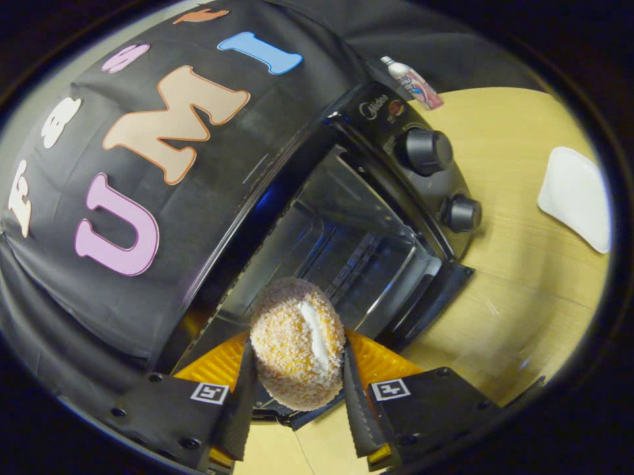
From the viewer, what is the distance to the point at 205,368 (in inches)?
2.86

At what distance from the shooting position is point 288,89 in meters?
0.504

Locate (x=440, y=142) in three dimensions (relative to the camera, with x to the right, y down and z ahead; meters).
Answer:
(0.074, -0.064, 0.101)

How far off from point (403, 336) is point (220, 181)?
0.566 metres

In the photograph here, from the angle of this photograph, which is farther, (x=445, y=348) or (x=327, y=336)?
(x=445, y=348)

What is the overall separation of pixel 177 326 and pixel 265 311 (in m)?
0.052

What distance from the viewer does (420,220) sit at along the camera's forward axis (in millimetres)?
144

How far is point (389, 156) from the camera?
11.2 centimetres

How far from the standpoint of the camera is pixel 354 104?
9.6cm

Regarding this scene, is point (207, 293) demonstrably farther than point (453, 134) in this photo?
No

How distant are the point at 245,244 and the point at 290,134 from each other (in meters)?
0.579

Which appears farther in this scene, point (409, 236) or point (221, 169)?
point (221, 169)

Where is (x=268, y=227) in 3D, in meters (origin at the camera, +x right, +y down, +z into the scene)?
(-0.023, -0.006, 0.103)

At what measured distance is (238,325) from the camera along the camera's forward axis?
0.278 meters

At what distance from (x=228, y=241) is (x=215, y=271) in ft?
0.060

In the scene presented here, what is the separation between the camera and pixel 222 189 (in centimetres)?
53.6

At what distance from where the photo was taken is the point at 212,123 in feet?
1.506
